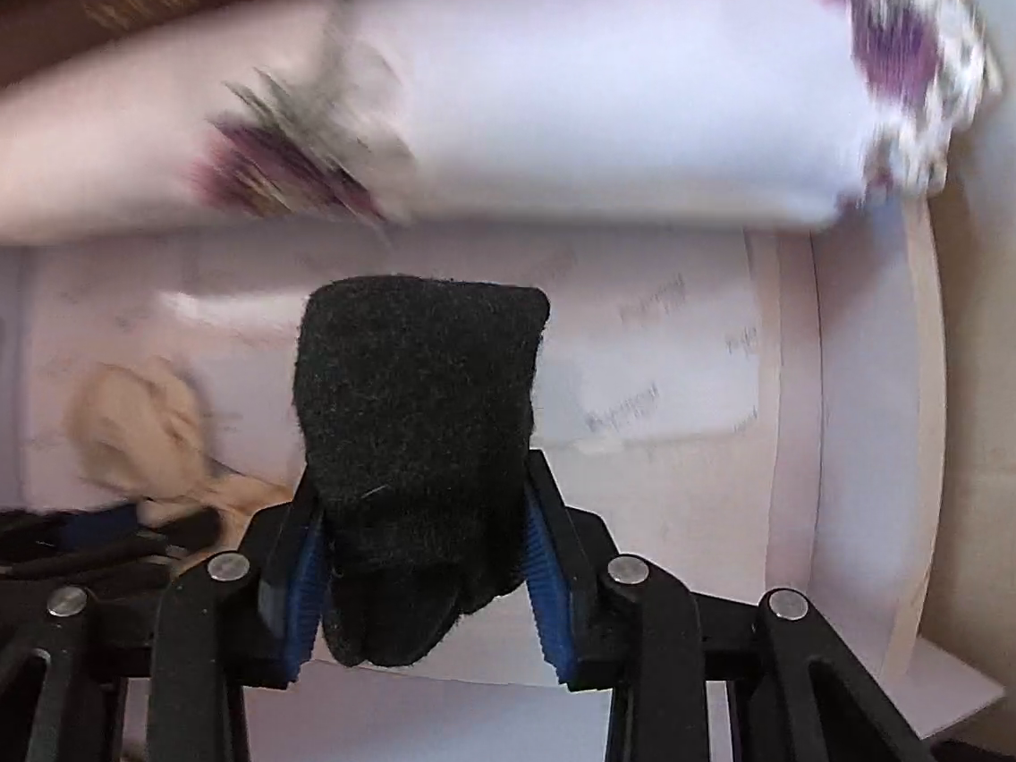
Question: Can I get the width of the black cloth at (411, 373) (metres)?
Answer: 0.042

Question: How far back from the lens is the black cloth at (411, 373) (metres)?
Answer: 0.099

